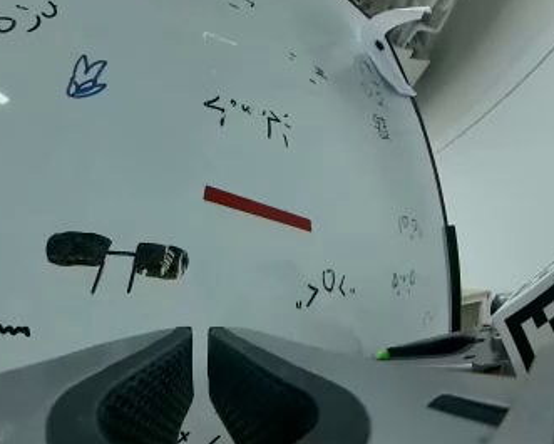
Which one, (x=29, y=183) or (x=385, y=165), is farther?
(x=385, y=165)

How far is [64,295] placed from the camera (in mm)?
94

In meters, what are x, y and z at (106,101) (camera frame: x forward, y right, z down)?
(0.121, -0.102, -0.077)

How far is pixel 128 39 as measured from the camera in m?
0.14

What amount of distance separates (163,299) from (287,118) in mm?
193

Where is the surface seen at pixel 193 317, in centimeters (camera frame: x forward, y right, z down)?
(14.2, -4.8, 5.9)

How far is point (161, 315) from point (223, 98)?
167mm

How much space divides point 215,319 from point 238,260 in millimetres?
42

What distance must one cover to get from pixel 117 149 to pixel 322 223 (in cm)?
18.2

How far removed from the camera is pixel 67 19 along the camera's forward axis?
105 millimetres

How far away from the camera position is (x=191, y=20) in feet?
0.59

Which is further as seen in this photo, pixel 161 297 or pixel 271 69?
pixel 271 69

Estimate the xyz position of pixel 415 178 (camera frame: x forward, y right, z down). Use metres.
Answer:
(0.461, 0.255, -0.074)

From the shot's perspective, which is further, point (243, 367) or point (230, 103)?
point (230, 103)

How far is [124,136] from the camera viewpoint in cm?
12.8

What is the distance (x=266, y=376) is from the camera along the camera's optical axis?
0.08 meters

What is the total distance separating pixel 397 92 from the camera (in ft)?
1.73

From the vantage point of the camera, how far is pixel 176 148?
0.15 metres

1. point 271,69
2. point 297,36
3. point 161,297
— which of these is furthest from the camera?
point 297,36

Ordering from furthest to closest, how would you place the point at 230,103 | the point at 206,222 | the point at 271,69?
the point at 271,69
the point at 230,103
the point at 206,222

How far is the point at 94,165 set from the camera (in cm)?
11.3

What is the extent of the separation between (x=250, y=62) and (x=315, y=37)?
0.18m

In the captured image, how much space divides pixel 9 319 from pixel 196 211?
12.3 centimetres
